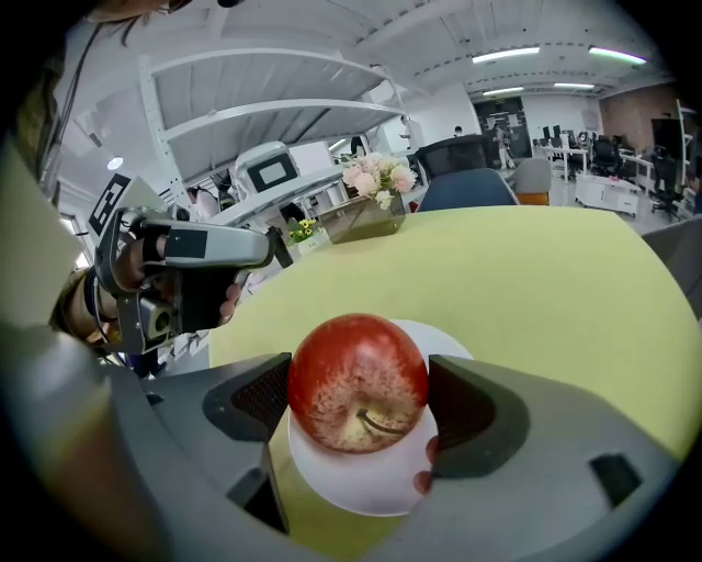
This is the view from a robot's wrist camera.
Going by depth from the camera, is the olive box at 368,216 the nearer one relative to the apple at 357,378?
No

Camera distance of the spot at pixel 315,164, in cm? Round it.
About 385 cm

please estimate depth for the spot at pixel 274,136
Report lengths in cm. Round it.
About 91 cm

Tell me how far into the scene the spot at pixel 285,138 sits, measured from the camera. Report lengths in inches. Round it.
About 40 in

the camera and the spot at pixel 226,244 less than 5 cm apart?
No

